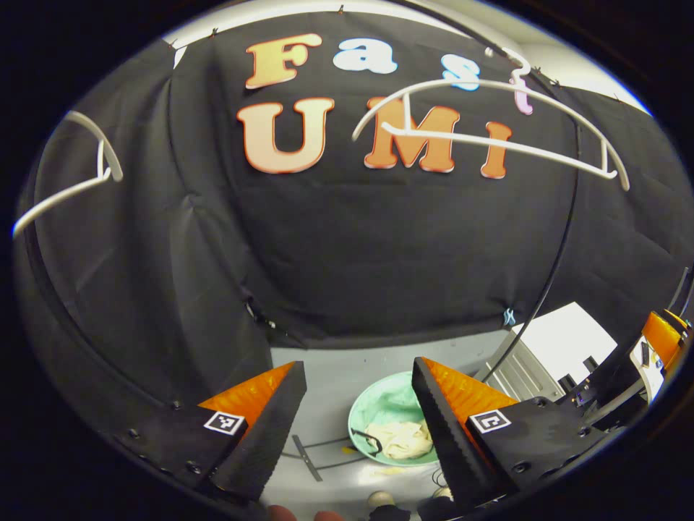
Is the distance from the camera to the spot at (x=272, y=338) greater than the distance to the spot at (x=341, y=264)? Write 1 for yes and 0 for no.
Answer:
1
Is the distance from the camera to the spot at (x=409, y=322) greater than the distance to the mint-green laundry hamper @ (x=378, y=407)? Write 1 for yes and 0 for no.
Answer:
1
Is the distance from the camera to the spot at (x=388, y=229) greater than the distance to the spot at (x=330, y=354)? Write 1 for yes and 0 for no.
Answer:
0
